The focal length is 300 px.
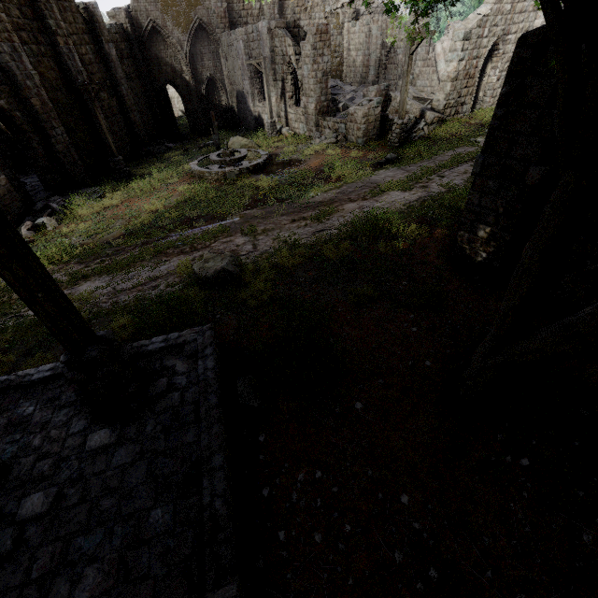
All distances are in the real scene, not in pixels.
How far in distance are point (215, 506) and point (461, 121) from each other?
2409cm

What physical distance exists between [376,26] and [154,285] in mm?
34736

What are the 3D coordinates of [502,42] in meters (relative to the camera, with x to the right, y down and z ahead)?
(12.75, -16.10, 18.77)

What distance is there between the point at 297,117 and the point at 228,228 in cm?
1571

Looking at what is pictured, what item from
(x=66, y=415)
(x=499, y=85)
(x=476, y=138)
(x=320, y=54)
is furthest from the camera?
(x=499, y=85)

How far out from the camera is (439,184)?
38.1 feet

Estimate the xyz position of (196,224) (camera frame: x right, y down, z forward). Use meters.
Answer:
(-3.79, -2.75, 11.08)

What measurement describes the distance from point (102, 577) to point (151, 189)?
15175 mm

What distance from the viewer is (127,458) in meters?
4.22

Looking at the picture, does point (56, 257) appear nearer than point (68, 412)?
No

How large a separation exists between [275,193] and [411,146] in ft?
24.8

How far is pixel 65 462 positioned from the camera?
13.9ft

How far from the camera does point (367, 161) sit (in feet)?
49.4

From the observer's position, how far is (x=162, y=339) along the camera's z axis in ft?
19.0

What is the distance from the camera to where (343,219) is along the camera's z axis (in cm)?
1046

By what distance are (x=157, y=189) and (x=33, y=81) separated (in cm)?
718

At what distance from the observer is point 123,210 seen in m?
13.3

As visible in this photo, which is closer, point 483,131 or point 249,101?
point 483,131

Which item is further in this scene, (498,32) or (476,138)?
(498,32)

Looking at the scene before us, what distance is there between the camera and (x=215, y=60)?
91.4ft

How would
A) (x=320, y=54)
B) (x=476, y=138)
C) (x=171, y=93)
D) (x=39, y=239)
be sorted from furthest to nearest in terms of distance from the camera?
(x=171, y=93), (x=320, y=54), (x=476, y=138), (x=39, y=239)

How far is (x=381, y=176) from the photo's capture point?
42.5 feet

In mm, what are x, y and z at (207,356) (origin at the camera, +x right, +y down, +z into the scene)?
(-1640, 1035, 5383)
